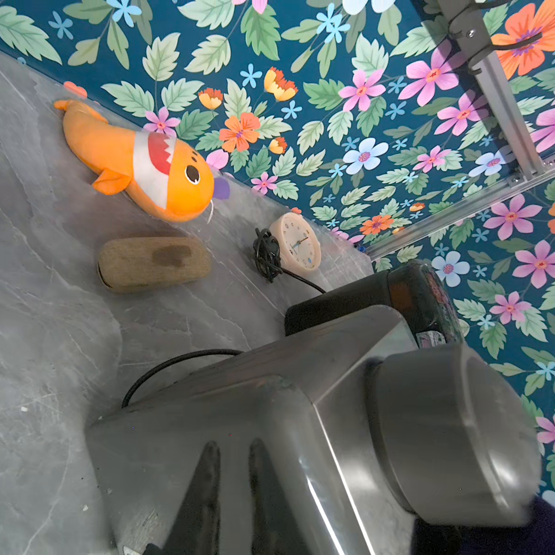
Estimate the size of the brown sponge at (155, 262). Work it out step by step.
True size ≈ 15.6 cm
Endpoints: (97, 268), (211, 257)
Size in pixels = √((211 − 97)² + (268 − 257)²) = 115 px
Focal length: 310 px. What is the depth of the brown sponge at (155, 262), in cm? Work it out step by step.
Depth = focal length × true size ÷ size in pixels = 310 × 15.6 ÷ 115 = 42.1 cm
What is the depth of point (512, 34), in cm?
44.8
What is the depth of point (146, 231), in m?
0.44
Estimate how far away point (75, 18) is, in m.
0.39
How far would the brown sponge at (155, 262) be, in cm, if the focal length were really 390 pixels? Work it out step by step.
Depth = focal length × true size ÷ size in pixels = 390 × 15.6 ÷ 115 = 52.9 cm
